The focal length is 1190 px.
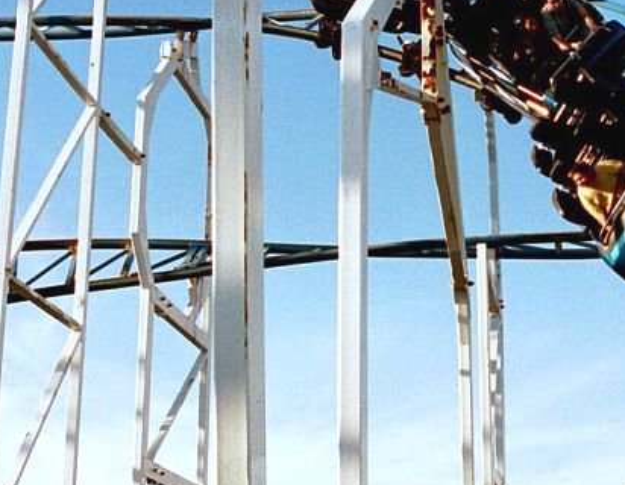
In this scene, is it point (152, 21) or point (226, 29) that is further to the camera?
point (152, 21)

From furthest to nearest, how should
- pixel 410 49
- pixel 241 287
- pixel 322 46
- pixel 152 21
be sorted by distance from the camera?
pixel 152 21
pixel 322 46
pixel 410 49
pixel 241 287

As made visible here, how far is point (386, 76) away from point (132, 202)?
2.93m

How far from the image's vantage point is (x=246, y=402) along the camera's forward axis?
311cm

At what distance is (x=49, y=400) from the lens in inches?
268

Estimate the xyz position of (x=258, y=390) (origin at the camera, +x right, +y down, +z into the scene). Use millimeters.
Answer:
(-143, 392, 3139)

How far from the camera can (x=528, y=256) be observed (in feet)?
42.3

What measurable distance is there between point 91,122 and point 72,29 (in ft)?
16.2

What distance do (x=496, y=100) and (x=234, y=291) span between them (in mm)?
6388

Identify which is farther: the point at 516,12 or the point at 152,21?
the point at 152,21

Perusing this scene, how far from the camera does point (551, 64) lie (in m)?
8.40

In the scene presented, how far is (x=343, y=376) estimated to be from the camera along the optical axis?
14.9ft

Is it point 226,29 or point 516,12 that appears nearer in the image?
point 226,29

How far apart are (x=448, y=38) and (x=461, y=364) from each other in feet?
7.89

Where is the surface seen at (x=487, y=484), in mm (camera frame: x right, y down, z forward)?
(1440, 1989, 9737)

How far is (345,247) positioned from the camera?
4666mm

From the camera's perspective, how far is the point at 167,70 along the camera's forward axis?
31.6ft

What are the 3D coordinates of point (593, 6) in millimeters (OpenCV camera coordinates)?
(2060, -1727, 8741)

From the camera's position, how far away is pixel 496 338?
11406mm

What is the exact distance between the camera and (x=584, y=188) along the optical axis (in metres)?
8.39

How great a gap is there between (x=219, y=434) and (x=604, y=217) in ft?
19.0

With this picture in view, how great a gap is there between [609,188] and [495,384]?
3.34 m

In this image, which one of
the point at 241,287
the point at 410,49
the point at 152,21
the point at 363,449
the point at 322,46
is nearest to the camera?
the point at 241,287
